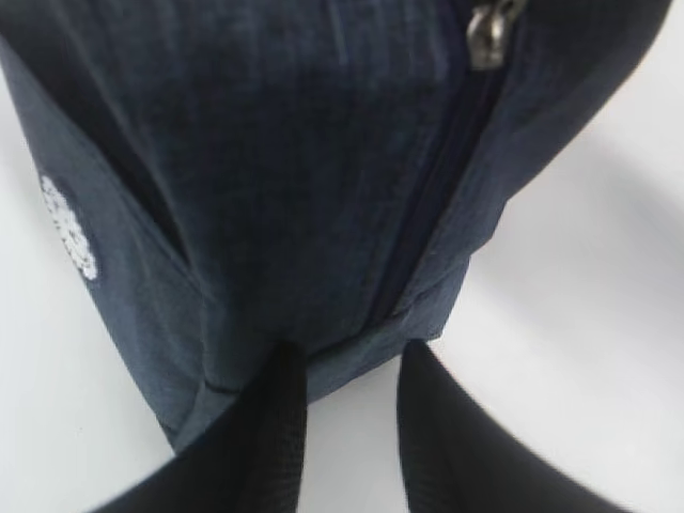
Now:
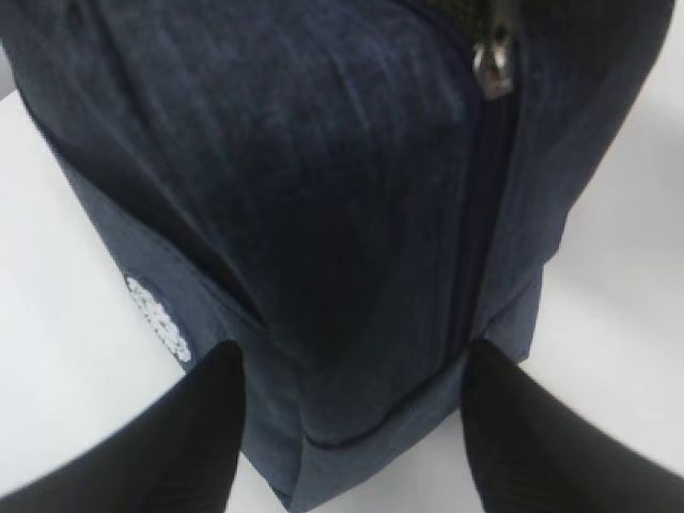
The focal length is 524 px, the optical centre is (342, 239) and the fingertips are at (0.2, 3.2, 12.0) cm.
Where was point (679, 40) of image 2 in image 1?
[661, 59]
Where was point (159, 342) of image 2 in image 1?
[64, 254]
